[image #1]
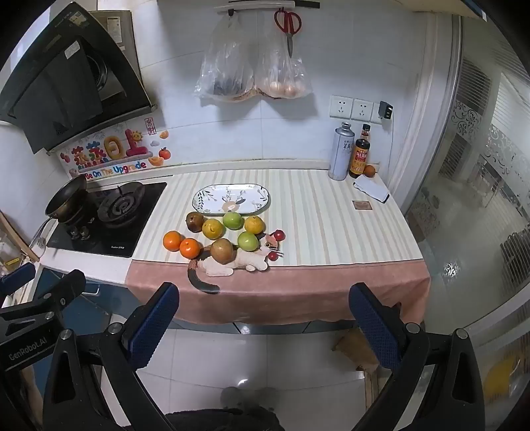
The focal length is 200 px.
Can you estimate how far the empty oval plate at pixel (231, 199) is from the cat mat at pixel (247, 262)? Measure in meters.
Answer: It's about 0.273m.
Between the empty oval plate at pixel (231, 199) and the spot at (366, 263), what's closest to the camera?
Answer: It's the spot at (366, 263).
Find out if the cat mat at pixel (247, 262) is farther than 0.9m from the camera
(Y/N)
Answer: N
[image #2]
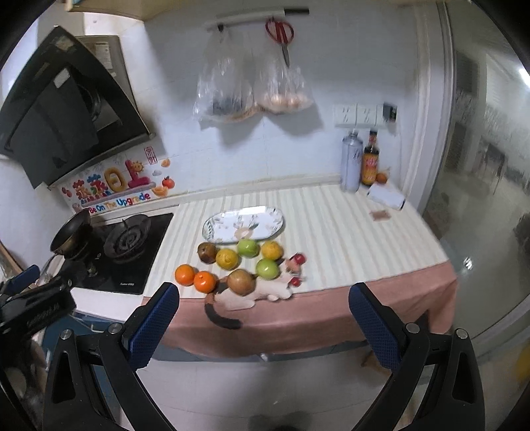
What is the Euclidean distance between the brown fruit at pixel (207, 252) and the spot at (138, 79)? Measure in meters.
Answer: My estimate is 0.676m.
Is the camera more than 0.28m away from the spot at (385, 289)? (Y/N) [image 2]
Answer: Y
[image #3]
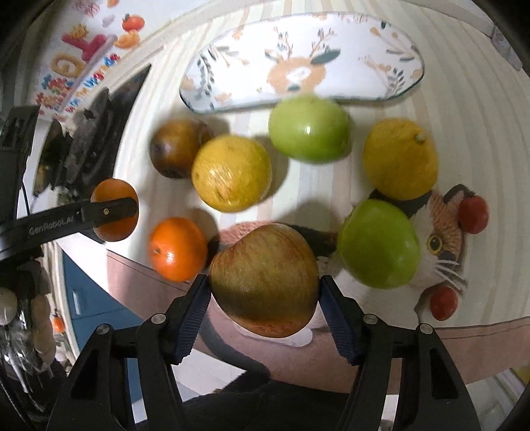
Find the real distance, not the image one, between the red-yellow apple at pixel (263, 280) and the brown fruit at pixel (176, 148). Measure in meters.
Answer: Close to 0.135m.
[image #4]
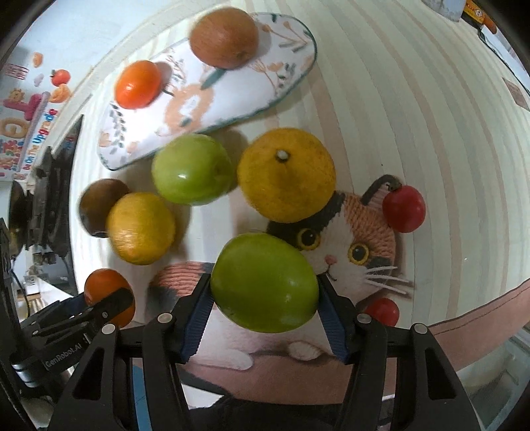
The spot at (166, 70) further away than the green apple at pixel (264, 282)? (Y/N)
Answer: Y
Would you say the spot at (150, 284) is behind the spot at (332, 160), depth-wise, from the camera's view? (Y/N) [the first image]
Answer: N
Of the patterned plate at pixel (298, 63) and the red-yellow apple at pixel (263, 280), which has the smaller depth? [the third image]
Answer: Pretty sure it's the red-yellow apple.
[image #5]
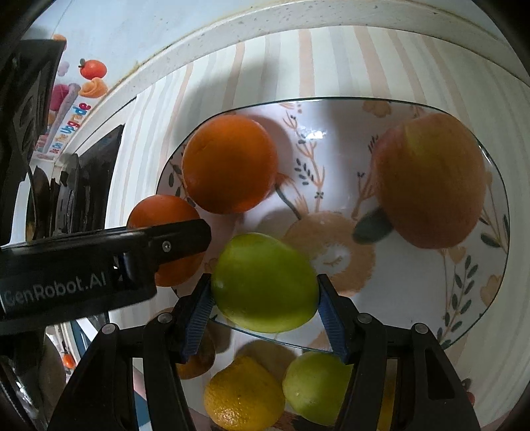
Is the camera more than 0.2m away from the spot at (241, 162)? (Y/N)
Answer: N
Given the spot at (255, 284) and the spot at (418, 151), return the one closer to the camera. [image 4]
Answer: The spot at (255, 284) is closer.
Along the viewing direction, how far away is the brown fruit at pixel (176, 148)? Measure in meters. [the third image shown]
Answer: Somewhere near 0.156m.
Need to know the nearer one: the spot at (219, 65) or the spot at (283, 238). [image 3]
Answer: I'd say the spot at (283, 238).
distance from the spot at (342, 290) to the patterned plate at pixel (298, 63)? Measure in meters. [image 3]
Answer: 0.228m
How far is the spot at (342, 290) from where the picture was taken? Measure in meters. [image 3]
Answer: Maybe 0.152m.
